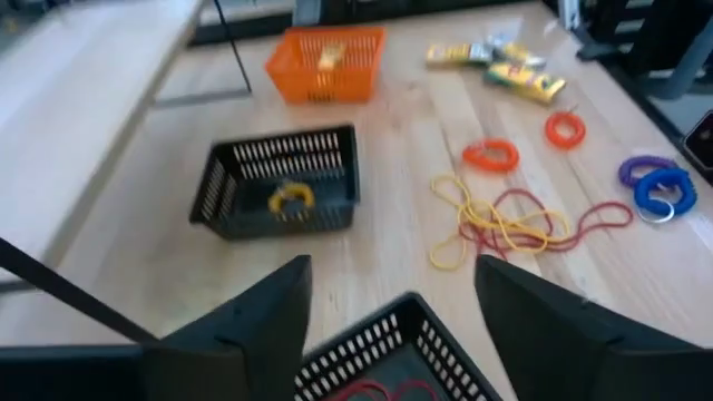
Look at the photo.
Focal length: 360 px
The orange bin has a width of 0.156 m.
